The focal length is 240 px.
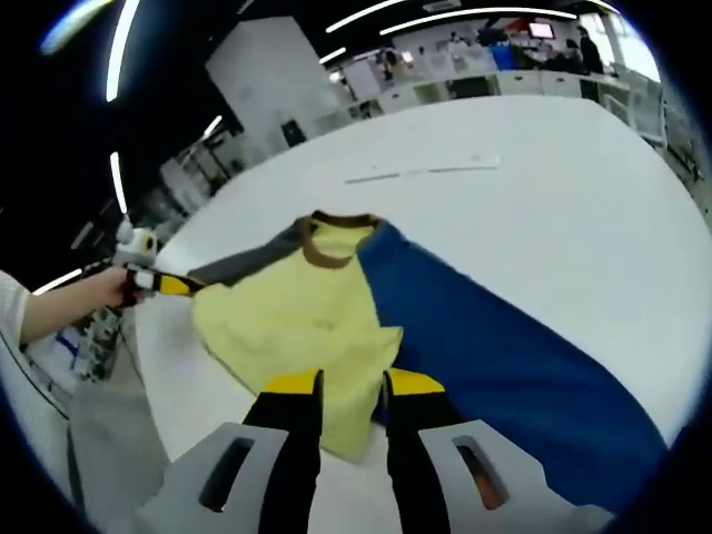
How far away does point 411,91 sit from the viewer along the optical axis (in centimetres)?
168.5

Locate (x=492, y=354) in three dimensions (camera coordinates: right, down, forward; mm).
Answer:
(94, 59, 132)

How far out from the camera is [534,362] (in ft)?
0.364

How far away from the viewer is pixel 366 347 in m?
0.155

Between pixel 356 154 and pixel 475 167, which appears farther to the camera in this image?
pixel 356 154

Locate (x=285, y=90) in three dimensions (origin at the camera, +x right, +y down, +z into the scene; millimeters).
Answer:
(-842, -2205, 2268)

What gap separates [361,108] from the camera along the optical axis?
2508mm

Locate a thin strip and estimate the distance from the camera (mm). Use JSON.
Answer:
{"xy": [461, 169], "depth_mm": 312}

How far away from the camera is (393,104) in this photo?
1837 mm

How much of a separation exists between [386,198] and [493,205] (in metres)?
0.160

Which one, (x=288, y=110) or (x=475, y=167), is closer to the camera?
(x=475, y=167)

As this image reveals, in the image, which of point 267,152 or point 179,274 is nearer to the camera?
point 179,274

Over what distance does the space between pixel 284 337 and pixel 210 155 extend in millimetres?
4953

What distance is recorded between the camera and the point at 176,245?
1043 millimetres

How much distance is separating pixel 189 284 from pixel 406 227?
0.356 metres

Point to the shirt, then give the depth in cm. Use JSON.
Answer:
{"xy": [300, 317], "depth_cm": 23.9}

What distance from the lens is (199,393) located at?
230 millimetres

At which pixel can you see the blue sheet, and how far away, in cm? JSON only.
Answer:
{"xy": [522, 367], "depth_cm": 11.4}

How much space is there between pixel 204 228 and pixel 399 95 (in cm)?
199.6

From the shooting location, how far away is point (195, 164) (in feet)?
12.448
